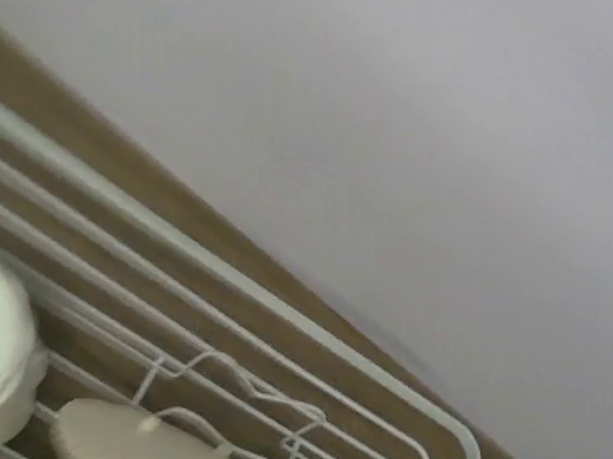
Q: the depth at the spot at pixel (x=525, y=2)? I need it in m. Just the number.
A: 0.342
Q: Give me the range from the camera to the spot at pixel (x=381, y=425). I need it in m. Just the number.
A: 0.497
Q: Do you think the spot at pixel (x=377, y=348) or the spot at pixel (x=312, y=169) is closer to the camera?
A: spot at pixel (x=312, y=169)
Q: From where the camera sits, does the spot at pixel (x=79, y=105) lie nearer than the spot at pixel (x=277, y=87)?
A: no
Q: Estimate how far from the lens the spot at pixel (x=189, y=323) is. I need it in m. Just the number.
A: 0.459
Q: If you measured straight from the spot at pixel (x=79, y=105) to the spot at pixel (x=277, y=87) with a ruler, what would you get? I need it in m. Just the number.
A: 0.177
